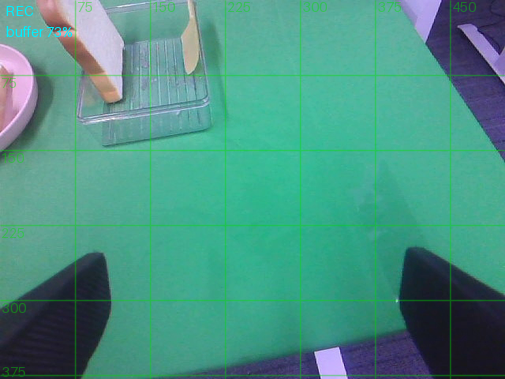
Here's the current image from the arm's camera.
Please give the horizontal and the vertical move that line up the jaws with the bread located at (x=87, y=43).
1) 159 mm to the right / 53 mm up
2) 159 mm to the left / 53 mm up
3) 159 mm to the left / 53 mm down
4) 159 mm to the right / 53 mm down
2)
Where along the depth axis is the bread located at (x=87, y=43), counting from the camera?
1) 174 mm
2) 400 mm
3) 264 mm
2)
